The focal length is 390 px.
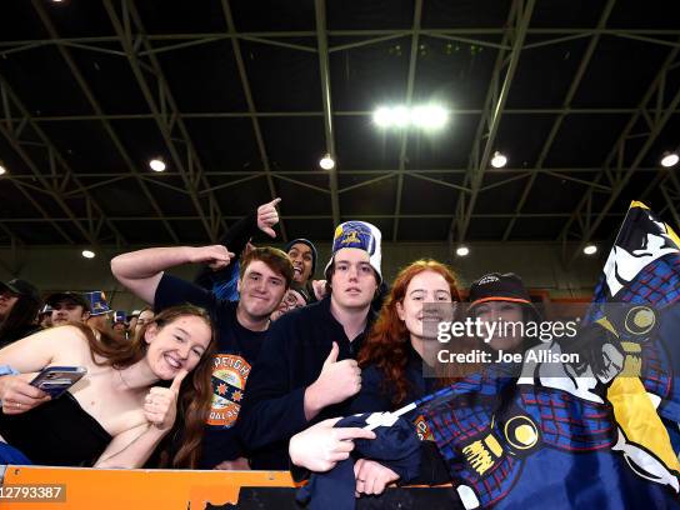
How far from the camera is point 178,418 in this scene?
2.01m

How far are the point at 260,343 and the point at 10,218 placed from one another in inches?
562

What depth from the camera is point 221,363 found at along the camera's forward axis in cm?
226

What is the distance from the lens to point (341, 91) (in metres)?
8.41

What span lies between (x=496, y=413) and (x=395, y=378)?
436 mm

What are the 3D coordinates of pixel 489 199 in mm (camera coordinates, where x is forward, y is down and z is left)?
(11050, -1582, -4266)

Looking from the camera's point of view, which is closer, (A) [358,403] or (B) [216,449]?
(A) [358,403]

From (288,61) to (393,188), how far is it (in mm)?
4338

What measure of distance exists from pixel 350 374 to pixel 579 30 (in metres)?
8.30

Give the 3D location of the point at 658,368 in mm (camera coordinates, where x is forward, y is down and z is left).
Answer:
(1343, 399, -1121)

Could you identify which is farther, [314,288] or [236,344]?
[314,288]

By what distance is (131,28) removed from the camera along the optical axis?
7521 mm

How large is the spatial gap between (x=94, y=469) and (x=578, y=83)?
31.4 ft

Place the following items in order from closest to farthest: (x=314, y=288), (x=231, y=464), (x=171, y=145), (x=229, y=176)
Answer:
(x=231, y=464) → (x=314, y=288) → (x=171, y=145) → (x=229, y=176)

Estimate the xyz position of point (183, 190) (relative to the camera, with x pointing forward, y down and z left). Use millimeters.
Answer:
(10634, -1714, 4173)

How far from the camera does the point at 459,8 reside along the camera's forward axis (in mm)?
6914

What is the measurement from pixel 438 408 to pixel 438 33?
7.50 metres

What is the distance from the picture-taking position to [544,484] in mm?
1226

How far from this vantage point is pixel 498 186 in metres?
10.6

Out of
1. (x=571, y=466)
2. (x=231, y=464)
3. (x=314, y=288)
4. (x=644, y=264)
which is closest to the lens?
(x=571, y=466)

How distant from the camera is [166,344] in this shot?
2010mm

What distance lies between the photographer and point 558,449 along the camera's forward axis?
4.16 ft

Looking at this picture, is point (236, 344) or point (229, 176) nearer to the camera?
point (236, 344)
